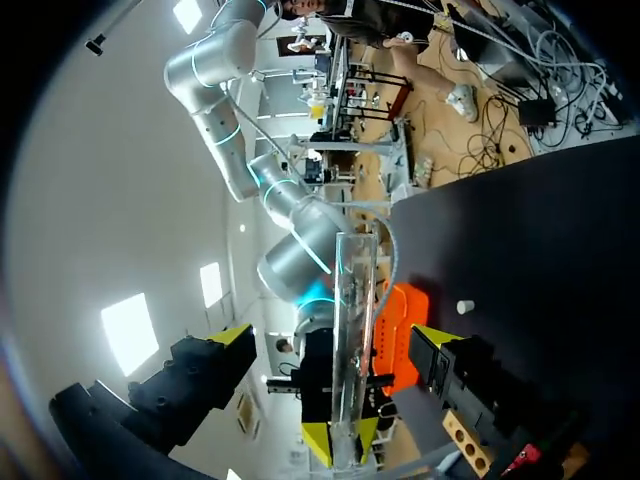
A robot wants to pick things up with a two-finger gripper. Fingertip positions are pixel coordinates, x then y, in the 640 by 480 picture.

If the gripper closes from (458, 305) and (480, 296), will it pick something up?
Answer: Yes

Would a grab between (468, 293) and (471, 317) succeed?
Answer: Yes

